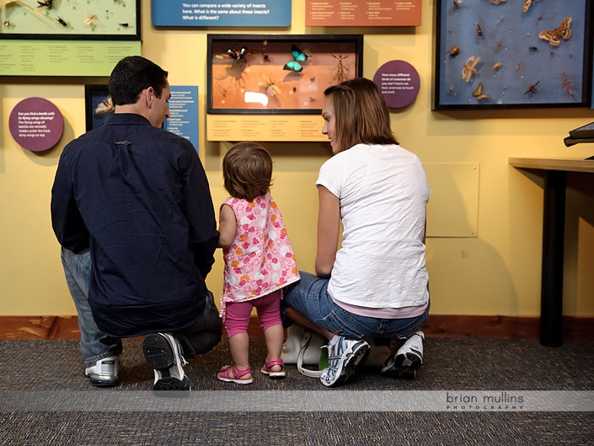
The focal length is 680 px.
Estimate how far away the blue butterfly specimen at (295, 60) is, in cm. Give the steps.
Edges: (295, 45), (285, 70)
Actual size ≈ 11.3 cm
Size in pixels = sqrt((295 - 285)^2 + (70 - 45)^2) = 27 px
Depth = focal length * actual size / size in pixels = 680 * 11.3 / 27 = 284.6 cm
